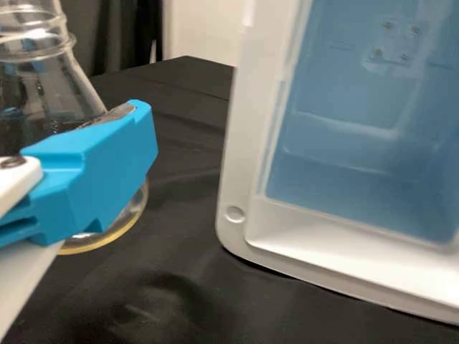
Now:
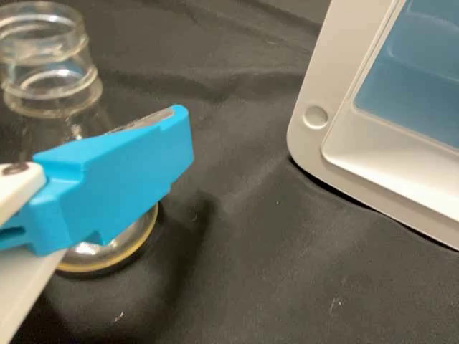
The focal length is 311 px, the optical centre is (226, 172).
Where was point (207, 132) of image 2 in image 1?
[151, 237]
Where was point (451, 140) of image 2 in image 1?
[342, 212]
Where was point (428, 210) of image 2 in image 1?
[333, 272]
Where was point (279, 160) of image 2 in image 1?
[214, 252]
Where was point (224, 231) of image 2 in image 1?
[174, 326]
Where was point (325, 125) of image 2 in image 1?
[243, 219]
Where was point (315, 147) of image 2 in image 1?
[240, 237]
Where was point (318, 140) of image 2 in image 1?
[241, 231]
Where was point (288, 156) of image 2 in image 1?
[221, 246]
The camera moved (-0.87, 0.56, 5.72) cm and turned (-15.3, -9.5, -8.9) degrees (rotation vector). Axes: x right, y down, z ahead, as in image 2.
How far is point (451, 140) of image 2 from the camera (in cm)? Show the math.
In image 1: (342, 212)
Lens distortion: small
Without the rotation = (342, 212) rotated by (15.3, 9.5, 8.9) degrees = (402, 152)
Disparity in x = 402 − 451 = -49 px
Pixels from centre = 402 − 226 = 176 px
Depth = (focal length × move right − pixels from centre × move ahead) / disparity = (311 × (-0.87) − 176 × 5.72) / (-49) = (-270.57 − 1006.72) / (-49) = -1277.29 / (-49) = 26.1 cm
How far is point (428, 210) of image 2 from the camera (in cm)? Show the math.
In image 1: (333, 272)
Lens distortion: small
Without the rotation = (333, 272) rotated by (15.3, 9.5, 8.9) degrees = (376, 209)
Disparity in x = 376 − 428 = -52 px
Pixels from centre = 376 − 226 = 150 px
Depth = (focal length × move right − pixels from centre × move ahead) / disparity = (311 × (-0.87) − 150 × 5.72) / (-52) = (-270.57 − 858) / (-52) = -1128.57 / (-52) = 21.7 cm
